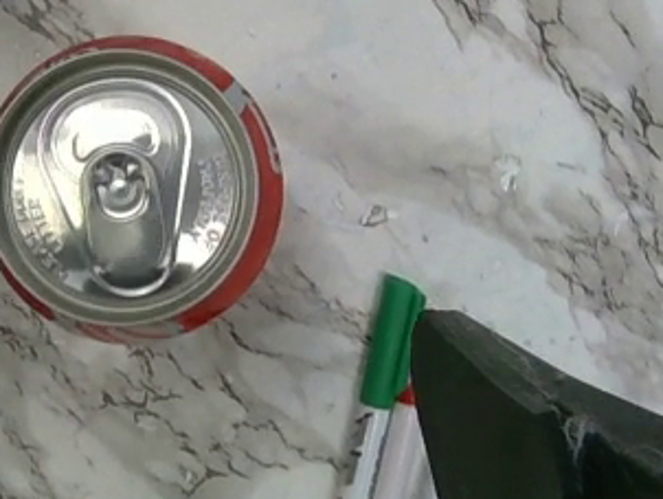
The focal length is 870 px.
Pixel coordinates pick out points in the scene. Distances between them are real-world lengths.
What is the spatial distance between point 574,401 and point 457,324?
0.034 meters

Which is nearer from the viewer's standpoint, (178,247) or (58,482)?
(178,247)

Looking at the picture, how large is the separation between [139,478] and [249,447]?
3.8cm

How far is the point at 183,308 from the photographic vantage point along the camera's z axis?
0.548 feet

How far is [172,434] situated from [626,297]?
15.4 centimetres

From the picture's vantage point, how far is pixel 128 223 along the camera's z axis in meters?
0.165

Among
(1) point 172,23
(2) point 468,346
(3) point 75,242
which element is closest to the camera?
(2) point 468,346

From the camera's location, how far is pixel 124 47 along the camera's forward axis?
16.8 centimetres

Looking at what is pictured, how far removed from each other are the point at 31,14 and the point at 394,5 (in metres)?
0.118

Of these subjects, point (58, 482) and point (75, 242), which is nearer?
point (75, 242)

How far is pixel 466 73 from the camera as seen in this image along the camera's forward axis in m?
0.287

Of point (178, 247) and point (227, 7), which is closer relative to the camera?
point (178, 247)

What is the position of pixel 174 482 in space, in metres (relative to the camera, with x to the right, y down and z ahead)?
(-0.052, 0.076, 0.282)

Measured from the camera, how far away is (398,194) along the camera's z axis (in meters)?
0.287

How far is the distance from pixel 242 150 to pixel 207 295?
0.095 ft

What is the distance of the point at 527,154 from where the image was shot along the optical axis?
0.955ft

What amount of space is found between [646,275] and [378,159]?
0.095 meters

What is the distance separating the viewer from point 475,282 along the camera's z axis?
291mm

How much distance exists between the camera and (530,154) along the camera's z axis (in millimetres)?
291

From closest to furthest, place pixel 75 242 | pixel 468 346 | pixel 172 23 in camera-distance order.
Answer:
pixel 468 346, pixel 75 242, pixel 172 23

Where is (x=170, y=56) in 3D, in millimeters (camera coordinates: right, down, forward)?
(-32, -38, 167)

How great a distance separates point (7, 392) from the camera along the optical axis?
0.900ft

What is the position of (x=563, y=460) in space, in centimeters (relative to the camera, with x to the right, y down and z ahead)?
(2.4, 2.2, 9.6)
